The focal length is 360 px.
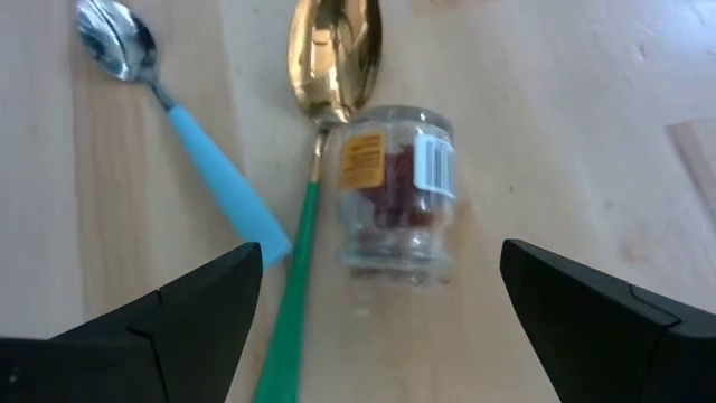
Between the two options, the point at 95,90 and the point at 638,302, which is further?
the point at 95,90

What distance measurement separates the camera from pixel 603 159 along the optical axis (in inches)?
5.86

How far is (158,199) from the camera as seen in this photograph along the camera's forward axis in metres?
0.158

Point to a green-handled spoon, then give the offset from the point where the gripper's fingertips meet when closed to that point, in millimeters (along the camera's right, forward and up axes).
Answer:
[302, 246], offset (-32, 36, -1)

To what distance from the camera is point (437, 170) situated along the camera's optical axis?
115mm

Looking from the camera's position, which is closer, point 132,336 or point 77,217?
point 132,336

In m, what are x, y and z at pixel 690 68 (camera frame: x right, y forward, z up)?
(0.145, 0.156, 0.056)

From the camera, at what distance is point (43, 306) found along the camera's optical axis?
0.491ft

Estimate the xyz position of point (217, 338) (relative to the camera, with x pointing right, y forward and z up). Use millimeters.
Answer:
(-30, 78, -30)

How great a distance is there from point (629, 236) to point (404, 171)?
0.324ft

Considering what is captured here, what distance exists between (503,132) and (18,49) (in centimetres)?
24.1

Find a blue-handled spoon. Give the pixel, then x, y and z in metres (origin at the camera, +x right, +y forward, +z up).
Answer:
(227, 181), at (-0.052, 0.149, 0.007)

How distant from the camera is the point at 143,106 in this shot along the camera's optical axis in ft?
0.558

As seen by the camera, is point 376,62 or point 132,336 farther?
point 376,62

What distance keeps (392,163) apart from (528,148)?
7.3 centimetres

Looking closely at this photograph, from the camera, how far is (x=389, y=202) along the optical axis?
0.112 metres

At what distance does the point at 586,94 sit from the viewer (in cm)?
15.7

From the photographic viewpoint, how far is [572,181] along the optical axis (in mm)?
148

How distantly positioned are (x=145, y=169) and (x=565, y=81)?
190 millimetres
